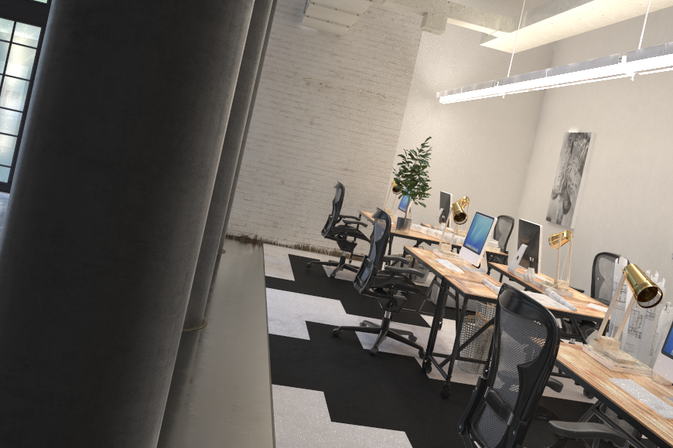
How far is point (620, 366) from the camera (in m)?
3.391
